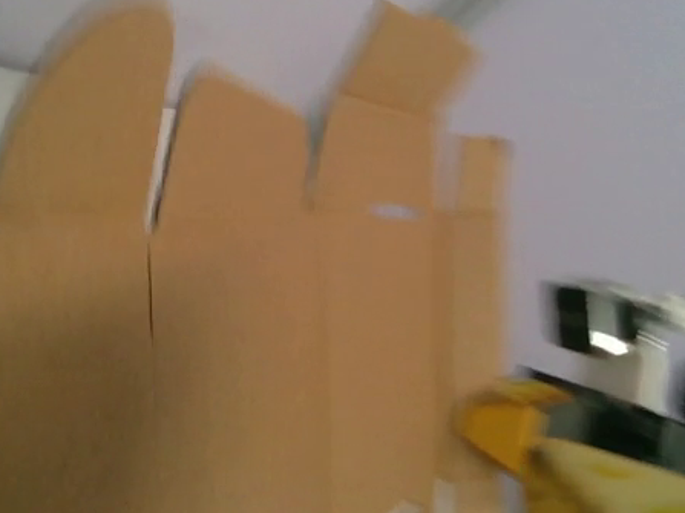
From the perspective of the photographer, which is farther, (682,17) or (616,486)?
(682,17)

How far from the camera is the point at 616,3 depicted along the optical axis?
26.85 inches

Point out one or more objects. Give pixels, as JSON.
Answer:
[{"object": "sheet", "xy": [224, 389]}]

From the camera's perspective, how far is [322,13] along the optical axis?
632 millimetres

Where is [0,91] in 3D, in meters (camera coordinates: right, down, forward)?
(-0.275, -0.133, 0.459)

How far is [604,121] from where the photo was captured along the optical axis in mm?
692

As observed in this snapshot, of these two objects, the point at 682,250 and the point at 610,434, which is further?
the point at 682,250

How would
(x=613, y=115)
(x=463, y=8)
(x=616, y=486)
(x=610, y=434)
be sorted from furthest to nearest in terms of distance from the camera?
1. (x=463, y=8)
2. (x=613, y=115)
3. (x=610, y=434)
4. (x=616, y=486)

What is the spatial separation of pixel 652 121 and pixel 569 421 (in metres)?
0.458

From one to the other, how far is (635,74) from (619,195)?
132 millimetres

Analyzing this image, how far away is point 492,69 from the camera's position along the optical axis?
754mm

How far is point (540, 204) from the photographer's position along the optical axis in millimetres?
731

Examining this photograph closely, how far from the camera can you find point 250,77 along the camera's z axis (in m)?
0.680

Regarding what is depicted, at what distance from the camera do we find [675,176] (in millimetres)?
660

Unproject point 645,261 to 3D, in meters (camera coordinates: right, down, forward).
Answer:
(0.328, 0.005, 0.678)

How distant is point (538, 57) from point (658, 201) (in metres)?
0.213

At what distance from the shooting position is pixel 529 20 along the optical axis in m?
0.730
